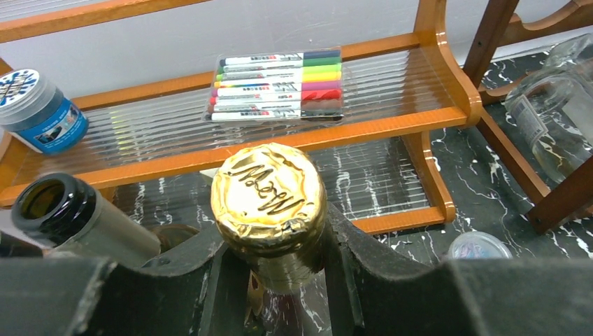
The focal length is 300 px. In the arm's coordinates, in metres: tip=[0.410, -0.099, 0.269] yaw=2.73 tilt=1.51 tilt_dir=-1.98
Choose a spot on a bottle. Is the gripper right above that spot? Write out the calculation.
Bottle: at (62, 213)
Going straight down, the gripper lands at: (315, 313)
Offset right in the picture ≈ -0.091 m
Offset up in the picture ≈ -0.014 m (as if seen from straight overhead; perspective puts the point's pixel above the landing spot)
Picture right, in the arm's axes = (cos(yaw), sin(yaw)) = (cos(2.73), sin(2.73)) = (-0.916, 0.400)
Picture up, in the arm's axes = (-sin(yaw), cos(yaw)) = (-0.400, -0.916)
Move = offset right × picture right + offset up × picture up = -0.091 × (-0.916, 0.400) + (-0.014) × (-0.400, -0.916) = (0.089, -0.024) m
New position = tip + move = (0.410, -0.099) + (0.089, -0.024) = (0.499, -0.123) m
Length of the move = √(0.089² + (-0.024)²) = 0.092 m
Lined up (within 0.02 m)? 0.092 ≥ 0.02, so no
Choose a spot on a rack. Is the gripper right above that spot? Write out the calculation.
Rack: at (410, 96)
Going straight down, the gripper lands at: (315, 313)
Offset right in the picture ≈ 0.117 m
Offset up in the picture ≈ 0.172 m
Picture right, in the arm's axes = (cos(yaw), sin(yaw)) = (cos(2.73), sin(2.73)) = (-0.916, 0.400)
Picture up, in the arm's axes = (-sin(yaw), cos(yaw)) = (-0.400, -0.916)
Move = offset right × picture right + offset up × picture up = 0.117 × (-0.916, 0.400) + 0.172 × (-0.400, -0.916) = (-0.176, -0.111) m
New position = tip + move = (0.410, -0.099) + (-0.176, -0.111) = (0.234, -0.210) m
Length of the move = √((-0.176)² + (-0.111)²) = 0.208 m
Lined up (within 0.02 m)? 0.208 ≥ 0.02, so no
